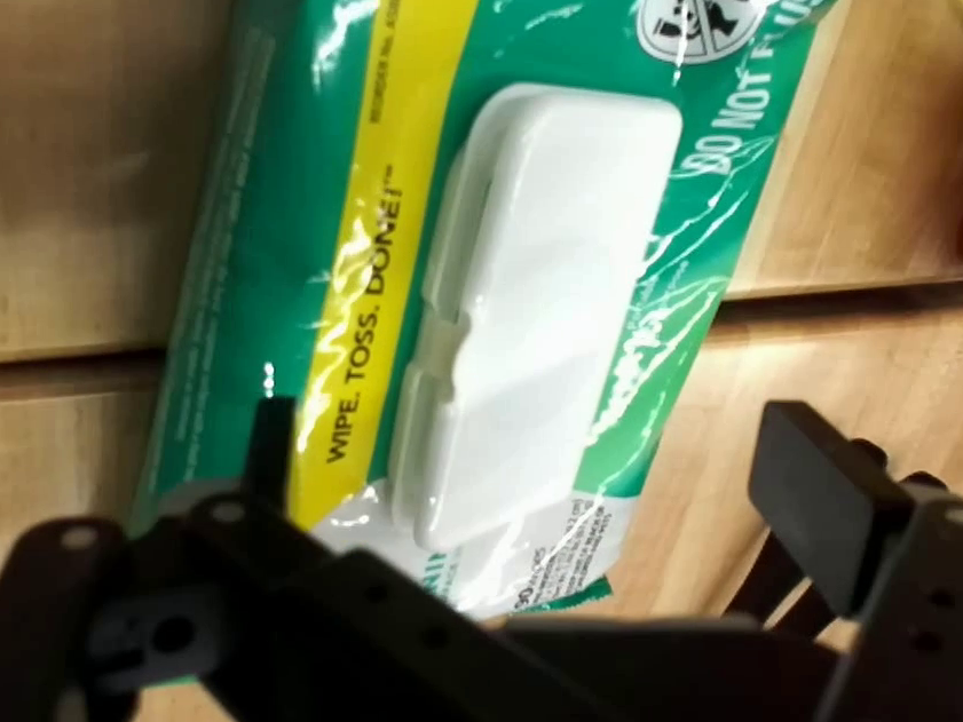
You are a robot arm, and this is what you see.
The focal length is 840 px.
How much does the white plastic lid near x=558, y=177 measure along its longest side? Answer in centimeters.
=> ~11.0 centimeters
